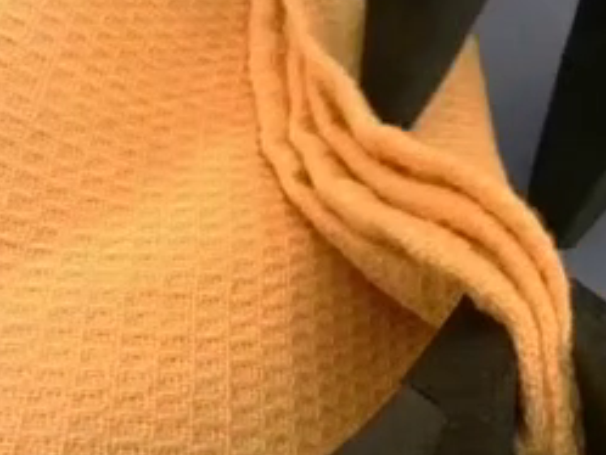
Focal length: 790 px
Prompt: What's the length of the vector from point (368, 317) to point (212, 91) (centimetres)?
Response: 4.5 cm

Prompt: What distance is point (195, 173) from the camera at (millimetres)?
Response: 124 mm

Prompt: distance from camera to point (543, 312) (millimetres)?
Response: 90 mm

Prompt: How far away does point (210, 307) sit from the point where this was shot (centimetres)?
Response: 11.2 cm

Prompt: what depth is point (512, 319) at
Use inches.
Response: 3.4 in

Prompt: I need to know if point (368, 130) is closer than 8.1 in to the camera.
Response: yes

